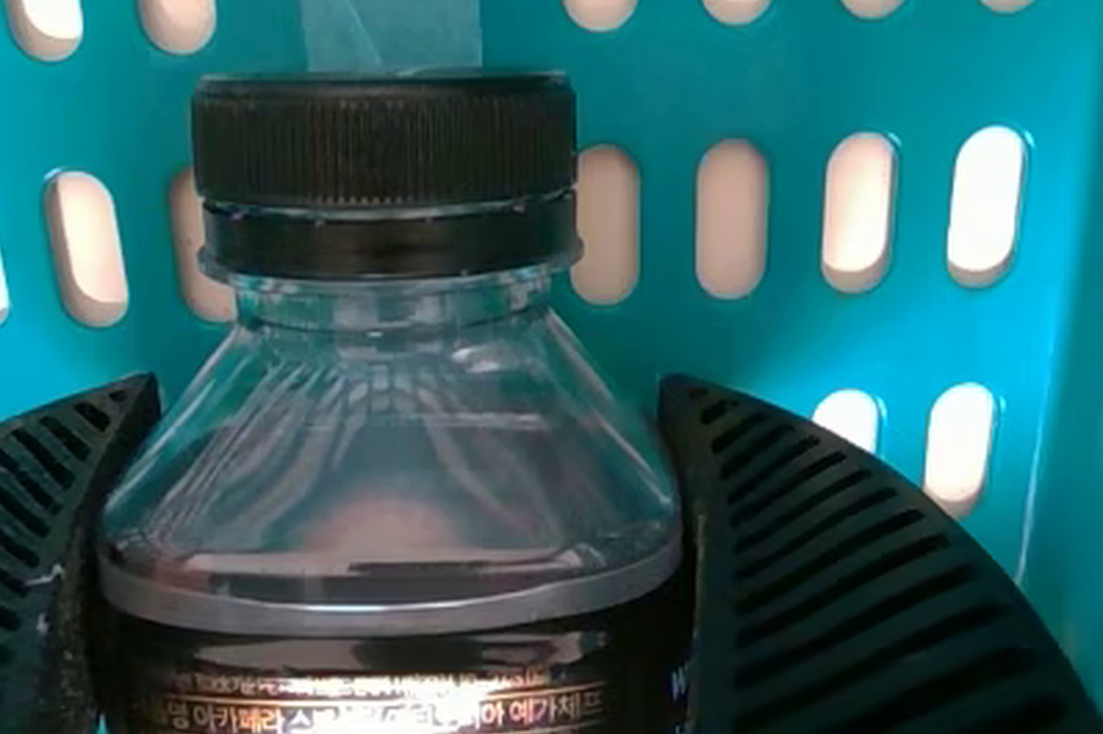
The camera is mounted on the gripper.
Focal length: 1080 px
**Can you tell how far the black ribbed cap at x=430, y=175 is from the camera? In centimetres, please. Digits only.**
9.9

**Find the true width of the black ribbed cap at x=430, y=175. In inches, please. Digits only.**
0.7

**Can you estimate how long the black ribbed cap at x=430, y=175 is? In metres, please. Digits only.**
0.037

